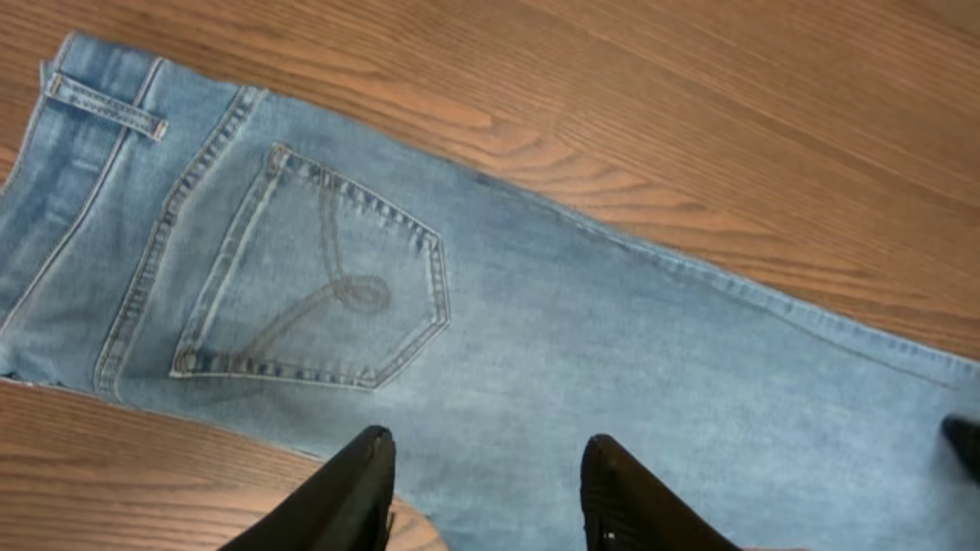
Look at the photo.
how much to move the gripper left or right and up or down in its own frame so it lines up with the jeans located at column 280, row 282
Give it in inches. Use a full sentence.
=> The alignment correction needed for the jeans located at column 280, row 282 in the gripper's frame is 5.3 in to the left and 2.8 in down.
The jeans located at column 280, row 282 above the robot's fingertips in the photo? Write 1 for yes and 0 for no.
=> 1.
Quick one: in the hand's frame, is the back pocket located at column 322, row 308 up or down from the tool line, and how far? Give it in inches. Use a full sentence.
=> In the tool frame, the vertical correction needed to align with the back pocket located at column 322, row 308 is 3.5 in down.
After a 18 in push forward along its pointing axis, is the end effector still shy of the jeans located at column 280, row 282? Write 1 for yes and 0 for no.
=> 0
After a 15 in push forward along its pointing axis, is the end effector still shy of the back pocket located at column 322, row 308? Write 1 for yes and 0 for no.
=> 0
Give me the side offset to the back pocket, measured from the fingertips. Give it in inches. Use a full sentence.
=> Measured sideways from the fingers, the position of the back pocket is 4.3 in to the left.
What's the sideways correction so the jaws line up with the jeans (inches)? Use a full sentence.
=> The off-center distance of the jeans from the gripper centerline is 5.3 in to the left.
